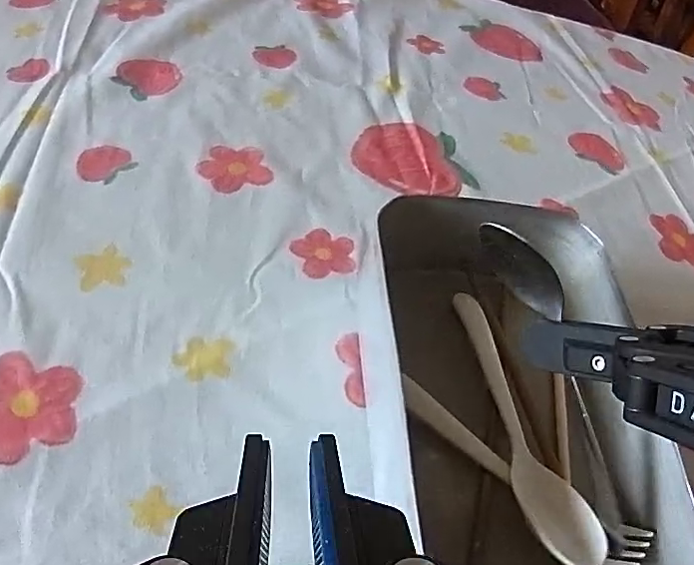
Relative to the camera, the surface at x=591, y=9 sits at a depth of 99.0 cm.
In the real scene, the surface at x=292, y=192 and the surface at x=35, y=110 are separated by 19.0 cm, point to point.
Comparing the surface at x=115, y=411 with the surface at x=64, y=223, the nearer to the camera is the surface at x=115, y=411.
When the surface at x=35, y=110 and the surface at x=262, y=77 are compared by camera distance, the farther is the surface at x=262, y=77.
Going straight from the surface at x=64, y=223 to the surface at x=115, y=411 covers 12.1 cm.
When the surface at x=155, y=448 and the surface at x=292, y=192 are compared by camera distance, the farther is the surface at x=292, y=192.
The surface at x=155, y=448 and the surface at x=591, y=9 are 108.5 cm apart.
